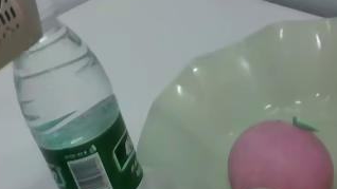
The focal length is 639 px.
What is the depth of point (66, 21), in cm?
83.6
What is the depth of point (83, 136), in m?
0.399
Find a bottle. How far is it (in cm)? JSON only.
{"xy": [78, 145], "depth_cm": 40.1}
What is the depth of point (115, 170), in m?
0.415
